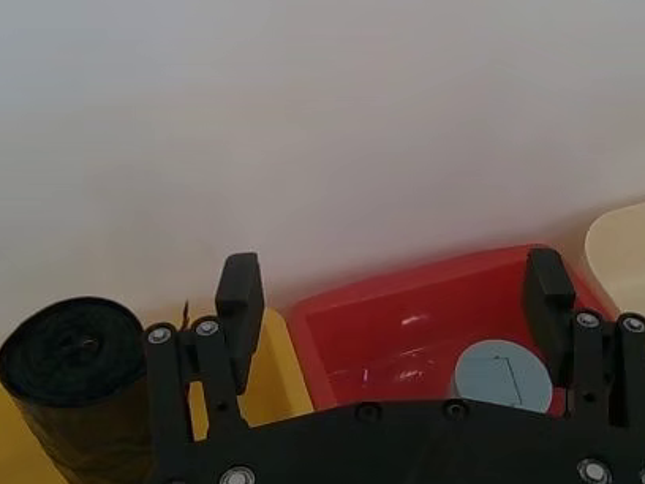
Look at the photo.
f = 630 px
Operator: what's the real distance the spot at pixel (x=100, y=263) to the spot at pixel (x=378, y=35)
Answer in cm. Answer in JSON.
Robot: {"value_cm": 18}
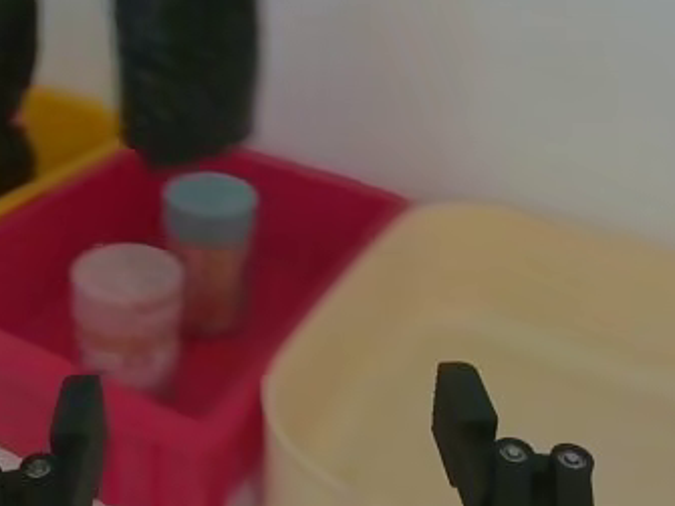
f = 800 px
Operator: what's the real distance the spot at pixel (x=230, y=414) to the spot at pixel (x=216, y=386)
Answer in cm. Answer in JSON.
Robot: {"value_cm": 12}
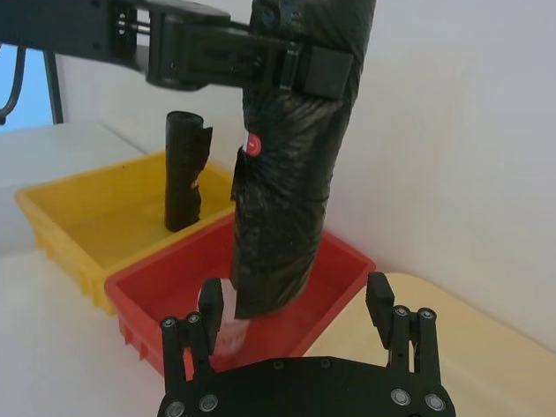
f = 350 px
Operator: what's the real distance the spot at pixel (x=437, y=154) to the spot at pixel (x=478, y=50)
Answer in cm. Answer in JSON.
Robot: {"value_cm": 10}
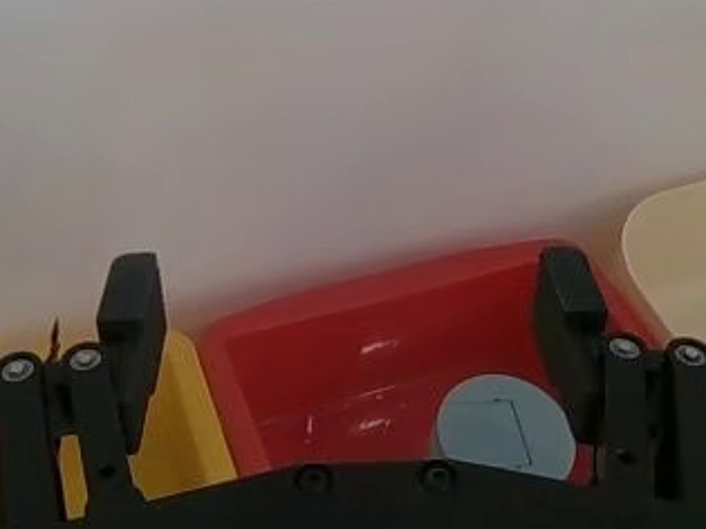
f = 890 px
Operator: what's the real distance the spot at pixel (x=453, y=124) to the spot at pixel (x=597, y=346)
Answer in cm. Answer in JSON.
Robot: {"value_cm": 23}
